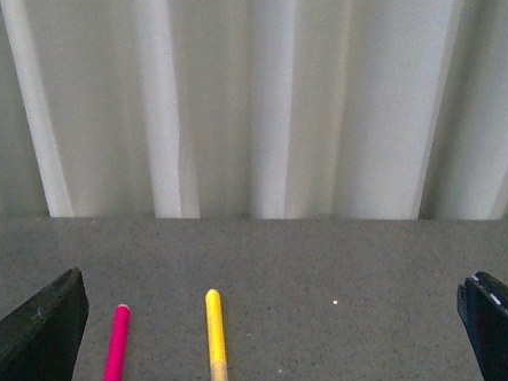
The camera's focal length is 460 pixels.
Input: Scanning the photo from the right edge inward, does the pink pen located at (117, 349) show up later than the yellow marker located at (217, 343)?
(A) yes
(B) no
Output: A
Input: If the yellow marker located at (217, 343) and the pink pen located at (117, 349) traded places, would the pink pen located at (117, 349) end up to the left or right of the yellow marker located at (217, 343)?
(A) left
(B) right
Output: B
